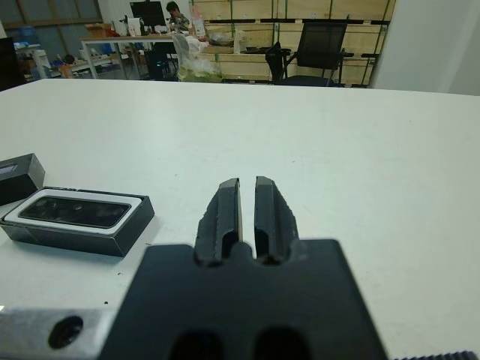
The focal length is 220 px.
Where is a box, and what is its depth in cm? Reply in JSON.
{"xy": [62, 232], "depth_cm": 16.1}
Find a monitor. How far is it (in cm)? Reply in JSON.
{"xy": [148, 10], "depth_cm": 313.3}
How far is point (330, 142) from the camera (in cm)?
32.2
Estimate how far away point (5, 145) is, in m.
0.329
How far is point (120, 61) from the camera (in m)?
3.823
